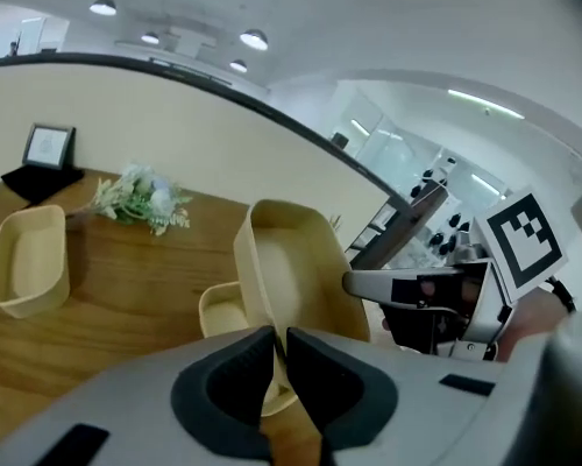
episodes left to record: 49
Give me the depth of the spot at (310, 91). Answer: Close to 3.14 m.
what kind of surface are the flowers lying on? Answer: They're lying on a brown wooden tabletop.
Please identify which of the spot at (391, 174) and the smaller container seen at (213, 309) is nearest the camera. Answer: That would be the smaller container seen at (213, 309).
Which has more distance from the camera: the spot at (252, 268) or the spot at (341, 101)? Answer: The spot at (341, 101).
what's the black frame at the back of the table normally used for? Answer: It's normally used to display a photo or a printed card.
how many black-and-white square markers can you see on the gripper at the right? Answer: There is one marker visible.
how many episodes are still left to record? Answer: 49 episodes
